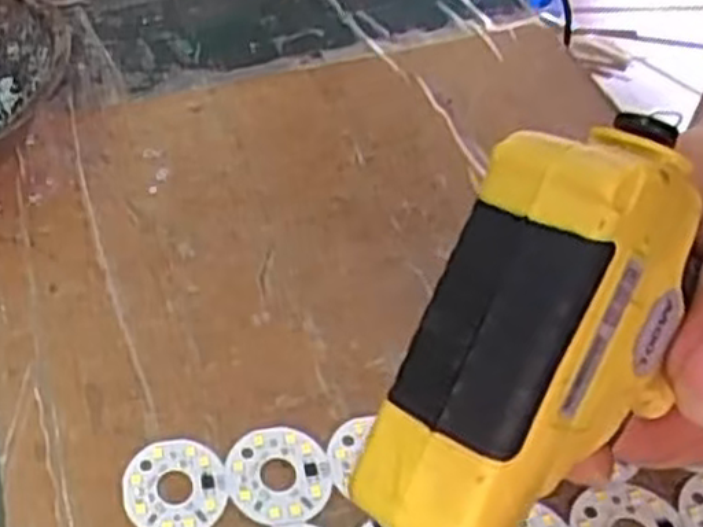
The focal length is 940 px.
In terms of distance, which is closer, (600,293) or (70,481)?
(600,293)

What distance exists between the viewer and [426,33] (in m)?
0.434

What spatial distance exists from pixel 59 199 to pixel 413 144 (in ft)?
0.465

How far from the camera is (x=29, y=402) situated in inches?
11.53

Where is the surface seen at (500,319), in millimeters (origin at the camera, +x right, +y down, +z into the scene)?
(26, 10, 181)

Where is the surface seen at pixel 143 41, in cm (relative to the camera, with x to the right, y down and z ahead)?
(-9.6, -10.3, 42.3)

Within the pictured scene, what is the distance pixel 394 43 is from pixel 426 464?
0.282m

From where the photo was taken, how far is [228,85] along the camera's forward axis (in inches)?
15.79

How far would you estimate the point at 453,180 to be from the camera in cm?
37.2

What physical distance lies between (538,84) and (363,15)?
8.8cm

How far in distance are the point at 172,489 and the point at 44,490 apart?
0.038 meters

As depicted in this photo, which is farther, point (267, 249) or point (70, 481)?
point (267, 249)

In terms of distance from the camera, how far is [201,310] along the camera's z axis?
32.3 cm

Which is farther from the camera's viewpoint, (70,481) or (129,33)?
(129,33)

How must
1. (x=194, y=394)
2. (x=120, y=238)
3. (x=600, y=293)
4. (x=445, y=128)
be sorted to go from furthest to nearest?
(x=445, y=128), (x=120, y=238), (x=194, y=394), (x=600, y=293)

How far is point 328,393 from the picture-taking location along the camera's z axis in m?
0.307

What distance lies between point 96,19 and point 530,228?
310mm

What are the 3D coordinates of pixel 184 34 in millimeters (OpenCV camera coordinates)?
(-77, -106, 426)

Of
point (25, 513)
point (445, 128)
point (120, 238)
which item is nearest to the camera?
point (25, 513)

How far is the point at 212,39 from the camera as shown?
16.74 inches

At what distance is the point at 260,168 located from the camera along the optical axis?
36.8 centimetres

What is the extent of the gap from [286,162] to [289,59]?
0.068m

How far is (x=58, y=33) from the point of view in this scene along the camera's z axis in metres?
0.355
